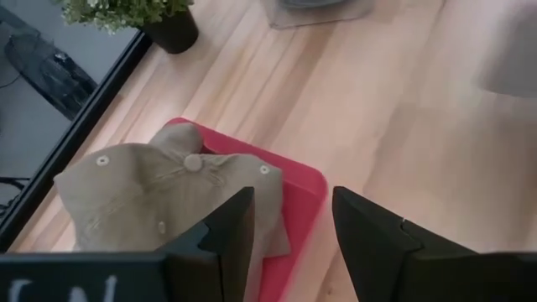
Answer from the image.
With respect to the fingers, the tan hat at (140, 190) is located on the left.
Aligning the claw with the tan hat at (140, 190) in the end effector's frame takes 0.112 metres to the left and 0.043 metres down.
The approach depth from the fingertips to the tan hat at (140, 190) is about 0.092 metres.
